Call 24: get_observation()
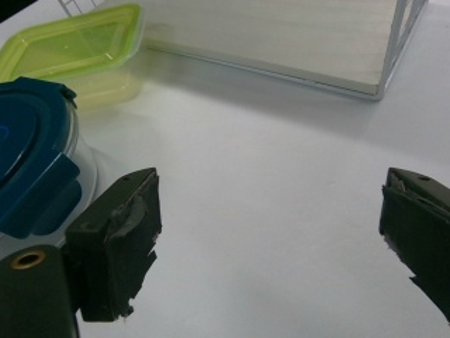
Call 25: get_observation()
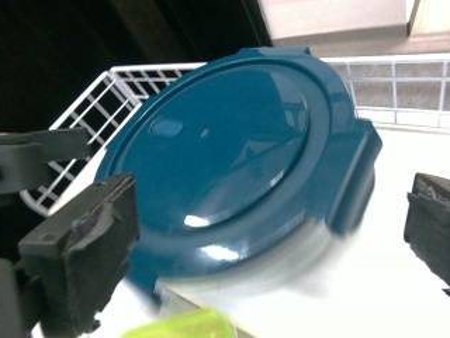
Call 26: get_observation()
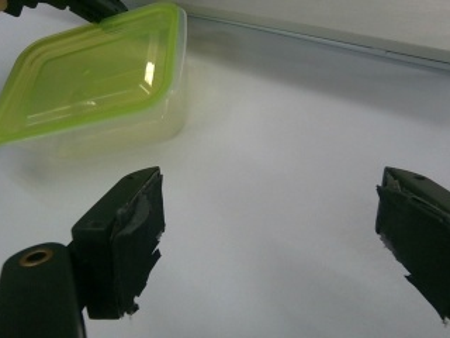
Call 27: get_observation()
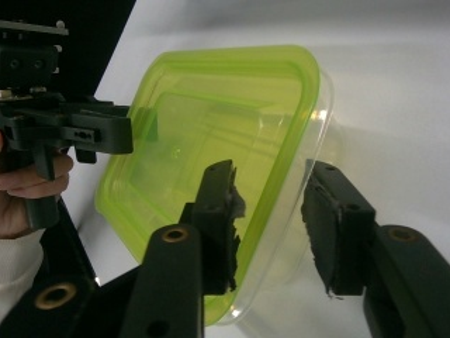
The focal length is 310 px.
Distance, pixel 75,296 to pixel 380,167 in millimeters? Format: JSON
{"estimate_mm": 119}
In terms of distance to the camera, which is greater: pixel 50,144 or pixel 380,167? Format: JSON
{"estimate": "pixel 50,144"}
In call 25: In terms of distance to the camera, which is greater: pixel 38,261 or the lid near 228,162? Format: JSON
{"estimate": "lid near 228,162"}
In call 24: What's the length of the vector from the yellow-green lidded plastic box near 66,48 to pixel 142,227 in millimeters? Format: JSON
{"estimate_mm": 296}
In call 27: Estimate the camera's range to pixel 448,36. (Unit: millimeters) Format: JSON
{"estimate_mm": 119}
